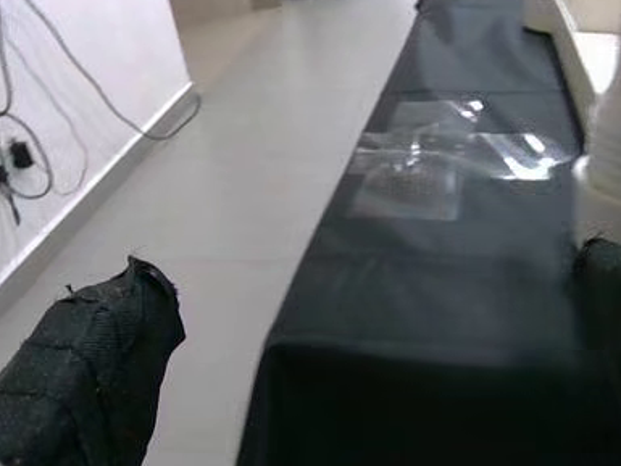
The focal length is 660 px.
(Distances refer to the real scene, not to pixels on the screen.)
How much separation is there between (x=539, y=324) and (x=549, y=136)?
17.1cm

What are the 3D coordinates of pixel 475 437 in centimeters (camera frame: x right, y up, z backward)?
(5.9, -7.3, -23.3)

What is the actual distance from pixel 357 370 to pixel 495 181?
0.146 meters

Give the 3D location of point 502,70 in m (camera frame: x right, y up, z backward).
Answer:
(0.142, 0.120, -0.476)

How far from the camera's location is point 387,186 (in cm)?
34.7

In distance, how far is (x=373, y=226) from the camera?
31.6cm

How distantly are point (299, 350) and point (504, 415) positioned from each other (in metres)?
0.079

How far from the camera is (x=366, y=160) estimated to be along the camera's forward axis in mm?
382

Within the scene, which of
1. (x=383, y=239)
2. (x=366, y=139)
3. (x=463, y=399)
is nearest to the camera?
(x=463, y=399)

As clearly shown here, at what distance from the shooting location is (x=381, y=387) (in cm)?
24.2

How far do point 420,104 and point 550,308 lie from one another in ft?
0.725

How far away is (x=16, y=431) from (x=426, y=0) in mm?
672

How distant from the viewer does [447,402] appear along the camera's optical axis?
23.4 cm

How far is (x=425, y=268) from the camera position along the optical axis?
0.917ft

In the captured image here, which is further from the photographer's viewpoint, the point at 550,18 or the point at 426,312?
the point at 550,18

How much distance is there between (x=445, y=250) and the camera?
11.43 inches

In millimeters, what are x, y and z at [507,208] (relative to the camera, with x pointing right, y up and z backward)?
(96, 12, -315)

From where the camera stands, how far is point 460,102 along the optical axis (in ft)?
1.412

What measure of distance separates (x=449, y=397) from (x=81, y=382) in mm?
183

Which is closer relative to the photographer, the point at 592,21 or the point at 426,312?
the point at 426,312

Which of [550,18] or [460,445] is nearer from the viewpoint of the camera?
[460,445]

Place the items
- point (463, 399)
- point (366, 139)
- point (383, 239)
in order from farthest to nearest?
1. point (366, 139)
2. point (383, 239)
3. point (463, 399)

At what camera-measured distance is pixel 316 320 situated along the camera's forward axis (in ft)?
0.867
